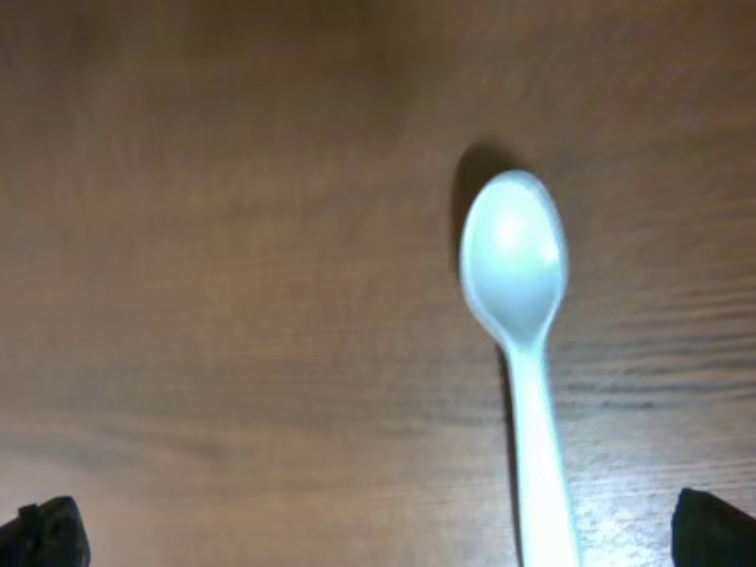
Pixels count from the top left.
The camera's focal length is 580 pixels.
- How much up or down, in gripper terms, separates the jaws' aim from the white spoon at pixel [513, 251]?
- 1.2 cm up
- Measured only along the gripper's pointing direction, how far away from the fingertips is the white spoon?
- 11.0 cm
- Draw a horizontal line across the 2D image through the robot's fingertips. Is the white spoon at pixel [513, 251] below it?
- no
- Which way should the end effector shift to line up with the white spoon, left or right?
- right
